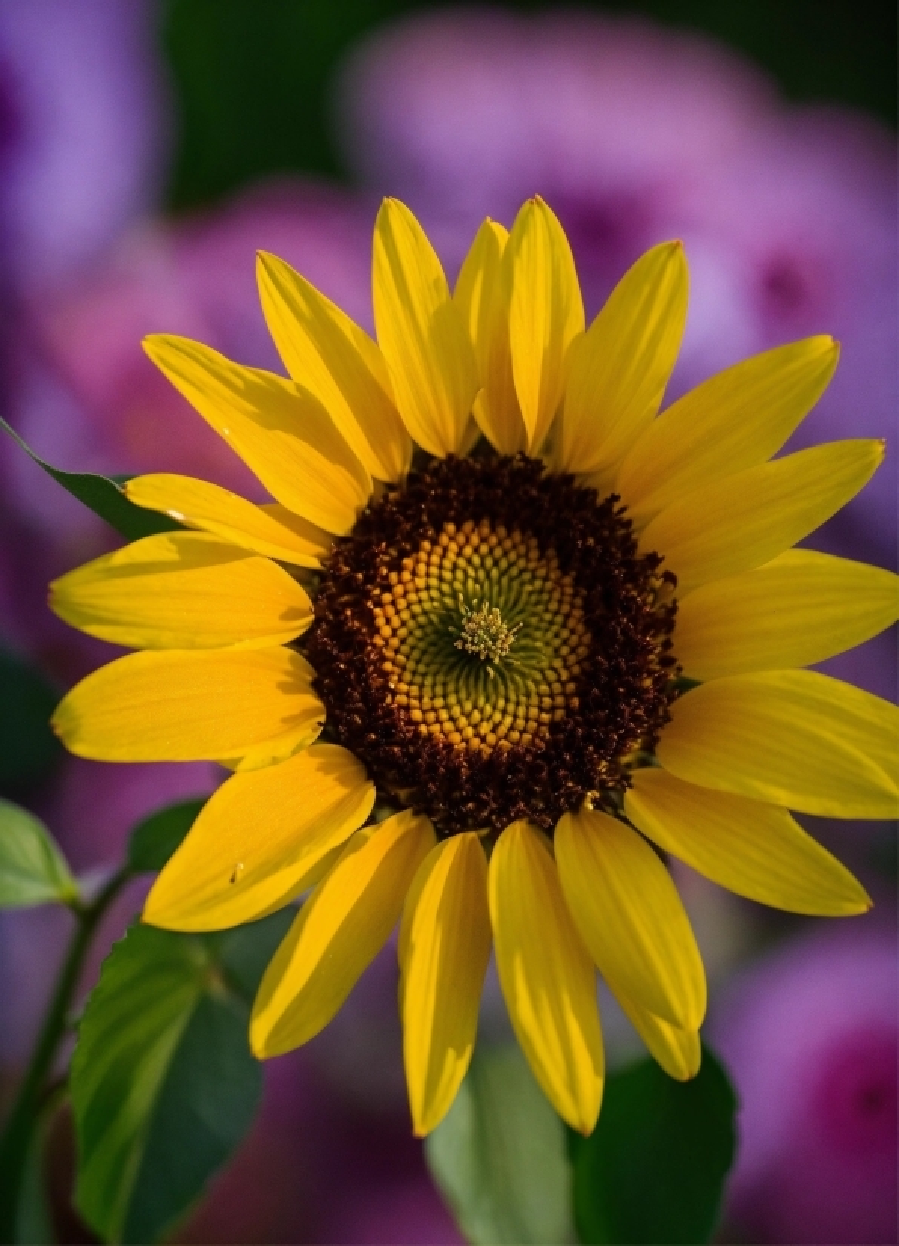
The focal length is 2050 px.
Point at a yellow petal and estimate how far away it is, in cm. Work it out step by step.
Pixel: (545, 976)
Opposite edges: (512, 825), (584, 1133)
Span in the image = √((584 - 512)² + (1133 - 825)²) = 316 px
True span ≈ 4.1 cm
Distance from the camera = focal length · true span / span in the image = 2050 · 4.1 / 316 = 26.6 cm
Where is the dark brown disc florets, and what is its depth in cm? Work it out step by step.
Pixel: (492, 641)
Opposite edges: (441, 460), (546, 825)
Span in the image = √((546 - 441)² + (825 - 460)²) = 380 px
True span ≈ 5.6 cm
Distance from the camera = focal length · true span / span in the image = 2050 · 5.6 / 380 = 30.2 cm
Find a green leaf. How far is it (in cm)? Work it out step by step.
Pixel: (165, 1071)
Opposite edges: (116, 1240), (207, 936)
Span in the image = √((207 - 116)² + (1240 - 936)²) = 317 px
True span ≈ 4.6 cm
Distance from the camera = focal length · true span / span in the image = 2050 · 4.6 / 317 = 29.7 cm
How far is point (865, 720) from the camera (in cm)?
27.1
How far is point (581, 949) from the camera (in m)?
0.270
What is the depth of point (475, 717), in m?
0.301
